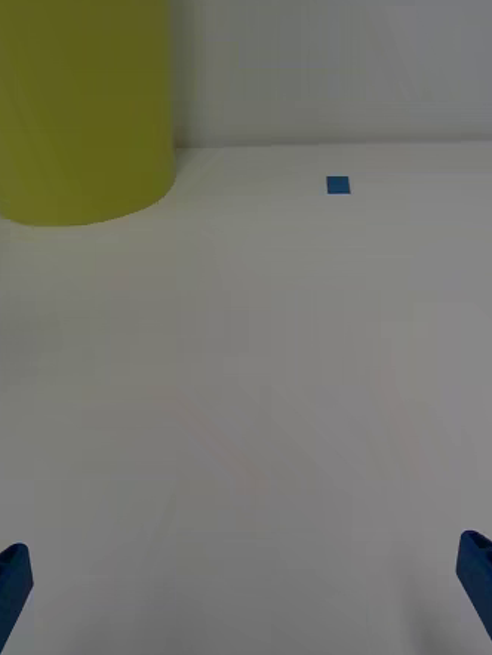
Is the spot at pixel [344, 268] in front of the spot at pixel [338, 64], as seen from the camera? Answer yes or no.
Yes

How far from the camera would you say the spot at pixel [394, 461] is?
Estimated at 24.6 centimetres.

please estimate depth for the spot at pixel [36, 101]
It's roughly 40.2 centimetres from the lens.

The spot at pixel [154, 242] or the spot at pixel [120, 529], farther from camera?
The spot at pixel [154, 242].

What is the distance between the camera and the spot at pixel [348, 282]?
Its depth is about 37.4 centimetres.

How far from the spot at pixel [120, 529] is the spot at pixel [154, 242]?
Around 25.3 centimetres, point to point.

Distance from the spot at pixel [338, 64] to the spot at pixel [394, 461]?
I get 42.3 centimetres.

